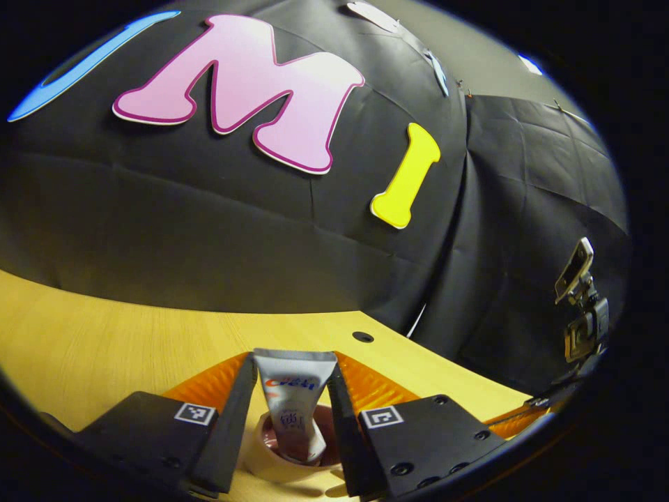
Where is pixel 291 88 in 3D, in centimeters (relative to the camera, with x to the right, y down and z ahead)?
(-5.1, -28.6, 25.5)

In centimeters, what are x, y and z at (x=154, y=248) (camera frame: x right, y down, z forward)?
(-24.6, -0.6, 23.5)

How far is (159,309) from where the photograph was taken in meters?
0.281

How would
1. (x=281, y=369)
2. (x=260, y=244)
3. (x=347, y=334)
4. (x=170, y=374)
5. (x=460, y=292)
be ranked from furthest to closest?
(x=460, y=292)
(x=347, y=334)
(x=260, y=244)
(x=170, y=374)
(x=281, y=369)

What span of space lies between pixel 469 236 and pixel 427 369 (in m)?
0.578

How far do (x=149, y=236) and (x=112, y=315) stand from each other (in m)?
0.165

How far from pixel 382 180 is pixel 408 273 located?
0.343 m

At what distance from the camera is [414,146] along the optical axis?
0.469 metres

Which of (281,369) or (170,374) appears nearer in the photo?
(281,369)

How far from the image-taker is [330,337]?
0.422 meters

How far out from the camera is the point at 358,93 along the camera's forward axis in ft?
1.074

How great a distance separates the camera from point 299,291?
0.432m

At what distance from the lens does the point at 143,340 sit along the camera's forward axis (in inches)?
7.79

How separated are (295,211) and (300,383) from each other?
0.969 feet

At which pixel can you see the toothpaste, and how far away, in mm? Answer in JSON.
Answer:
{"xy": [291, 411], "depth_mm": 105}

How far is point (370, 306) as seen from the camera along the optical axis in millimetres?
611

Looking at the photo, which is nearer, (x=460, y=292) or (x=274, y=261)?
(x=274, y=261)

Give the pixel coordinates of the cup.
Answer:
(269, 466)

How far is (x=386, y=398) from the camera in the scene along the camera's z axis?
0.260 ft
